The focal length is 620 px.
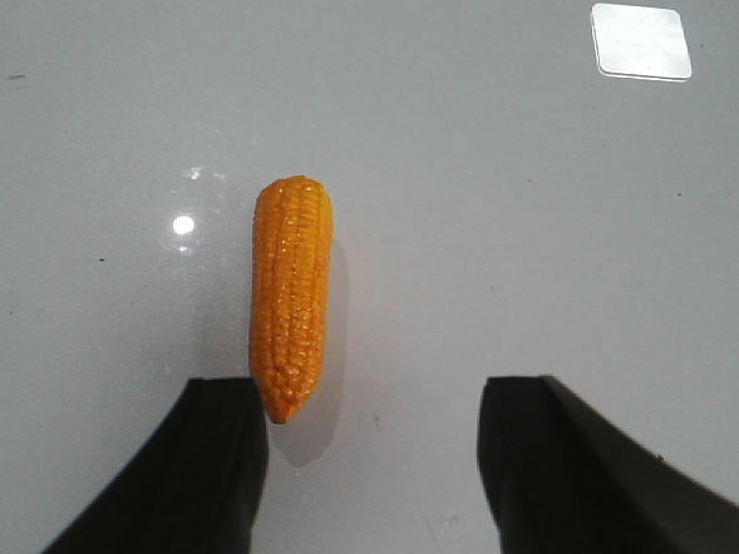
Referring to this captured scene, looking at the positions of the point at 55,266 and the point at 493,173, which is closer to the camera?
the point at 55,266

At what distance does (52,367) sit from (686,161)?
0.42 metres

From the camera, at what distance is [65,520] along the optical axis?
30.2 centimetres

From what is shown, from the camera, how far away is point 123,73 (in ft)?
1.39

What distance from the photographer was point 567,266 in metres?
0.39

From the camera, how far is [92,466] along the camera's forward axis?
1.027 feet

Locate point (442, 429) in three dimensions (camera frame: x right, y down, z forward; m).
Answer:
(0.039, 0.082, 0.336)

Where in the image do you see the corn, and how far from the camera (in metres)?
(292, 292), 0.318 metres

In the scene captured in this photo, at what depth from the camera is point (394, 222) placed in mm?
389

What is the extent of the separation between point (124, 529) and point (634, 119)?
0.45 meters

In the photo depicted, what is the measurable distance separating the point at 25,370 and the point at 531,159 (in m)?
0.33

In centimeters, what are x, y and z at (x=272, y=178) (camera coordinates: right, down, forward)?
(-6.3, -6.4, 39.7)

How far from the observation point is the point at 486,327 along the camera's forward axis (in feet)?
1.19

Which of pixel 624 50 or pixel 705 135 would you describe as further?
pixel 624 50

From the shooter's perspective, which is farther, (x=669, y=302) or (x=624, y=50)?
(x=624, y=50)

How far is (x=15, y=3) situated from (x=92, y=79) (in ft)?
0.32

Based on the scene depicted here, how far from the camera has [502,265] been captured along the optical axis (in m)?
0.38

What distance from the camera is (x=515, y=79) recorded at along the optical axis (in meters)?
0.45
